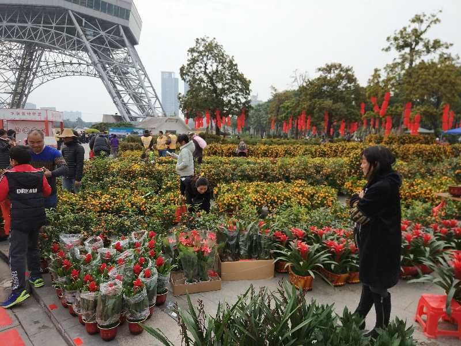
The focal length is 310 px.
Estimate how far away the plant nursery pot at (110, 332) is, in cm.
275.4
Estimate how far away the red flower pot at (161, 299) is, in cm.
330.3
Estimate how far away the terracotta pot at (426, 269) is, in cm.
399.6
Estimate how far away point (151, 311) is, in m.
3.080
